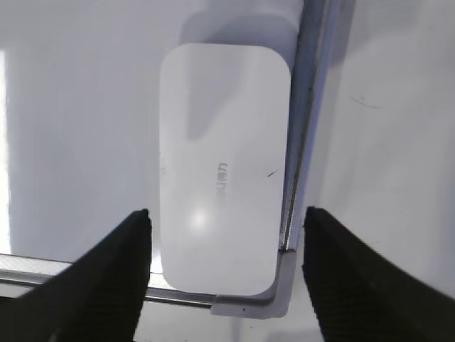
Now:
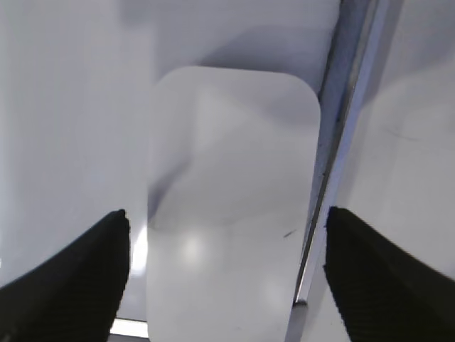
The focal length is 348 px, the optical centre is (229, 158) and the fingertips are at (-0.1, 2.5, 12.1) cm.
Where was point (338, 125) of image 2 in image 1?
[310, 94]
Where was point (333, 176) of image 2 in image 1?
[309, 138]
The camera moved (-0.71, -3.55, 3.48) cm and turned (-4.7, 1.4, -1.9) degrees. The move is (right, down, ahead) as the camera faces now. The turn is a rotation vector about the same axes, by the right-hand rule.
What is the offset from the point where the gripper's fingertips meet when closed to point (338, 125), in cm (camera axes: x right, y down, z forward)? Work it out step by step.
Same point in image 1: (310, 94)
Lens distortion: small
Corrected for the turn = (310, 94) rotated by (4.7, -1.4, 1.9) degrees = (305, 67)
Parallax in y = 67 - 125 = -58 px
Pixels from centre = 67 - 158 = -91 px
Depth = (focal length * move down - pixels from centre * move ahead) / parallax = (348 * (-3.55) - (-91) * 3.48) / (-58) = (-1235.4 - (-316.68)) / (-58) = -918.72 / (-58) = 15.8 cm
Right of the camera = (x - centre x) * depth / focal length = (338 - 229) * 15.8 / 348 = 4.9 cm
Down from the camera = (y - centre y) * depth / focal length = (125 - 158) * 15.8 / 348 = -1.5 cm
Offset = (right, down, depth) - fingertips = (4.9, -1.5, 15.8) - (-0.1, 2.5, 12.1) = (5.0, -4.0, 3.7) cm
Between the fingers? no
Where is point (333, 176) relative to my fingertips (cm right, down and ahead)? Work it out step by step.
Same point in image 1: (309, 138)
Lens distortion: small
Corrected for the turn = (309, 138) rotated by (4.7, -1.4, 1.9) degrees = (302, 112)
Parallax in y = 112 - 176 = -64 px
Pixels from centre = 112 - 158 = -46 px
Depth = (focal length * move down - pixels from centre * move ahead) / parallax = (348 * (-3.55) - (-46) * 3.48) / (-64) = (-1235.4 - (-160.08)) / (-64) = -1075.32 / (-64) = 16.8 cm
Right of the camera = (x - centre x) * depth / focal length = (333 - 229) * 16.8 / 348 = 5.0 cm
Down from the camera = (y - centre y) * depth / focal length = (176 - 158) * 16.8 / 348 = 0.9 cm
Offset = (right, down, depth) - fingertips = (5.0, 0.9, 16.8) - (-0.1, 2.5, 12.1) = (5.1, -1.6, 4.7) cm
Between the fingers? no
